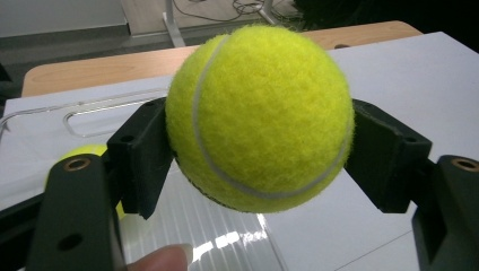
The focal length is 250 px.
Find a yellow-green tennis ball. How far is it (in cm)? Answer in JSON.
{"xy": [260, 112], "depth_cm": 7.3}
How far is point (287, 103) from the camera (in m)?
0.073
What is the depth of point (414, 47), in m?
0.497
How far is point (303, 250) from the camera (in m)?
0.218
